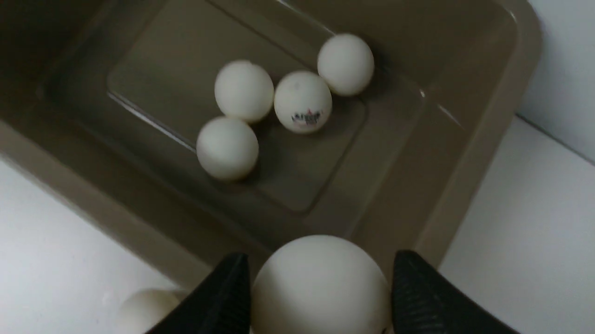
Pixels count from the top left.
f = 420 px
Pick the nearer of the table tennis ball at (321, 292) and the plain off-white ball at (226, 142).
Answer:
The table tennis ball.
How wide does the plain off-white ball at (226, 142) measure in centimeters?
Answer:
Around 3.8 cm.
